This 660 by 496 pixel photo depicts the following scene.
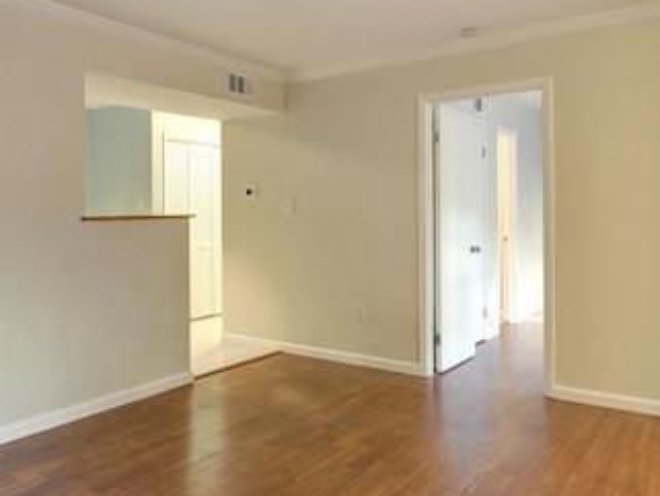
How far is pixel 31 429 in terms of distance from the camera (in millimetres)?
3276

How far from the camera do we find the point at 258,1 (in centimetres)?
336

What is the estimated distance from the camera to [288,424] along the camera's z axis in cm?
365

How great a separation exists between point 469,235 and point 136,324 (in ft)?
9.58

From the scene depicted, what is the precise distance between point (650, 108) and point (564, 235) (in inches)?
35.2

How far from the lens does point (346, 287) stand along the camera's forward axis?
5.13 meters

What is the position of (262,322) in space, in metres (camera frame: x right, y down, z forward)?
(-0.64, 0.66, 5.57)

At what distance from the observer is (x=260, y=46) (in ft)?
14.2

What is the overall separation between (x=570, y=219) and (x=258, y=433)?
2402 mm

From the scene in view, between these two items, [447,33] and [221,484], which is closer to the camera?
[221,484]

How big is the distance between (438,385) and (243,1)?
9.65ft

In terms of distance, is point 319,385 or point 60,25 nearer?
point 60,25

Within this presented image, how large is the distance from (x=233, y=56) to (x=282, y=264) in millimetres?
1832

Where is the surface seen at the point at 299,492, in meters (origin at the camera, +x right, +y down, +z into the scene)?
(-0.15, 1.08, 2.79)

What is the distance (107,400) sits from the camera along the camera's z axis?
12.3ft

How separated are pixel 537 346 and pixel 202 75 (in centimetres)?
381

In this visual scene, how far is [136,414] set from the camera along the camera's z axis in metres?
3.69

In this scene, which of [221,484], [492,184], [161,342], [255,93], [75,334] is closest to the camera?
[221,484]

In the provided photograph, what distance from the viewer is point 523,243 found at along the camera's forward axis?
7.50m

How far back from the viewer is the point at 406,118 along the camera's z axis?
4.77m

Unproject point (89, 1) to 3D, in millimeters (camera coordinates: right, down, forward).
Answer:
(-1336, -1373, 3198)

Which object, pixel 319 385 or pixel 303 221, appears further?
pixel 303 221

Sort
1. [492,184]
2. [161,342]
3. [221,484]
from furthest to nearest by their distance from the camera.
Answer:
[492,184] → [161,342] → [221,484]
